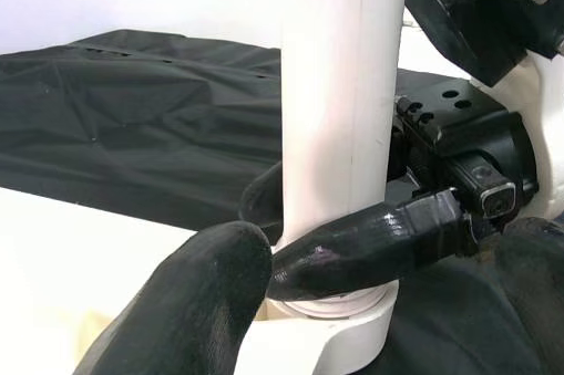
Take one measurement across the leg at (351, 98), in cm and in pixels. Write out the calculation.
Real size ≈ 3.7 cm
Edge pixels: (282, 97), (392, 100)
Size in pixels = sqrt((392 - 282)^2 + (100 - 97)^2) = 110 px
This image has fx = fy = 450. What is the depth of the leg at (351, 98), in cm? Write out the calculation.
Distance = focal length * real size / size in pixels = 450 * 3.7 / 110 = 15.1 cm
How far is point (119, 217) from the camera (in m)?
0.224
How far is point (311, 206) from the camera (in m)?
0.157
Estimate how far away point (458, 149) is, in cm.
15.0
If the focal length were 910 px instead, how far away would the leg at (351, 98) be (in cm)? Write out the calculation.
Distance = focal length * real size / size in pixels = 910 * 3.7 / 110 = 30.6 cm
